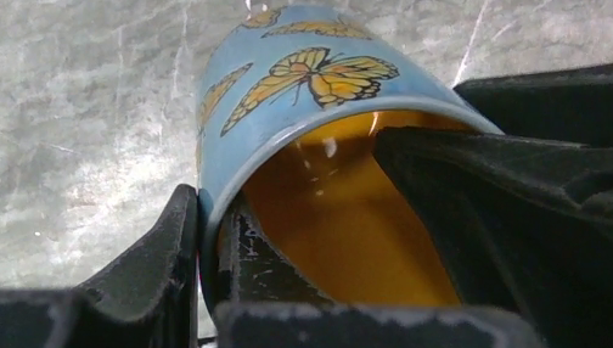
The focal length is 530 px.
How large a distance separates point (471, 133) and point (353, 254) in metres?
0.061

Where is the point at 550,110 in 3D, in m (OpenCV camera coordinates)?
(0.060, -0.016, 0.137)

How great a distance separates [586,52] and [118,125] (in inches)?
10.72

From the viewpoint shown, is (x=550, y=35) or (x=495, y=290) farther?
(x=550, y=35)

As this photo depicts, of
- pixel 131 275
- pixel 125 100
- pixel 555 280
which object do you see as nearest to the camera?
pixel 131 275

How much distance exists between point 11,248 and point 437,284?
0.755 ft

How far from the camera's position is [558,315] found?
0.371 feet

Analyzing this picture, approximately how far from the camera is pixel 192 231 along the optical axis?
0.109 meters

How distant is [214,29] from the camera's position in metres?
0.263

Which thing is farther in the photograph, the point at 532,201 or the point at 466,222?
the point at 466,222

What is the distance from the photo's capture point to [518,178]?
10.3 cm

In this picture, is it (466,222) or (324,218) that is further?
(324,218)

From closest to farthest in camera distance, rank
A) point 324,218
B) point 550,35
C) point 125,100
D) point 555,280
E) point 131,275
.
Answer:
point 131,275
point 555,280
point 324,218
point 125,100
point 550,35

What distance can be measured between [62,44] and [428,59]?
19.7 cm

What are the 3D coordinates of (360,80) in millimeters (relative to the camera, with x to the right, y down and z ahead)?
(12, -21, 121)

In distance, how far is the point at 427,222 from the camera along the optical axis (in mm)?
148

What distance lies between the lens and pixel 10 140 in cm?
25.5

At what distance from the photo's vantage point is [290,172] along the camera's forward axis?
0.182 m

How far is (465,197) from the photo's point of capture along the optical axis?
130mm

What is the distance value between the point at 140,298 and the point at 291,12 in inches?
5.24

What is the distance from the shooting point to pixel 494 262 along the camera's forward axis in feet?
0.417

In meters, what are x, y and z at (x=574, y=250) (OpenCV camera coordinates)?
(0.050, 0.014, 0.107)
